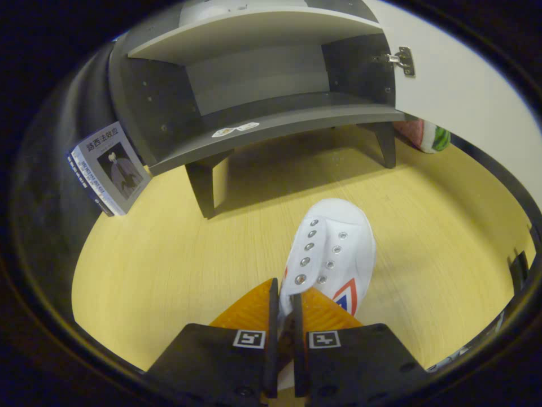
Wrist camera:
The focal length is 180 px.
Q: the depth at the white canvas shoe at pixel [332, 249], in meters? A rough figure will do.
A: Roughly 0.14m.
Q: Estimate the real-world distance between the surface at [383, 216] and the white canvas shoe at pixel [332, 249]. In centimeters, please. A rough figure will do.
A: ~12cm
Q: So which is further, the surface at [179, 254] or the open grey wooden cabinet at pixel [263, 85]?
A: That would be the open grey wooden cabinet at pixel [263, 85].
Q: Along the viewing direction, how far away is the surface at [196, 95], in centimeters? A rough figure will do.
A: I'd estimate 34cm.
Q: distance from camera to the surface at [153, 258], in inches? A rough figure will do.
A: The surface at [153, 258] sits about 9in away.
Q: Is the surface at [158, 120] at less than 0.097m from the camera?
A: No
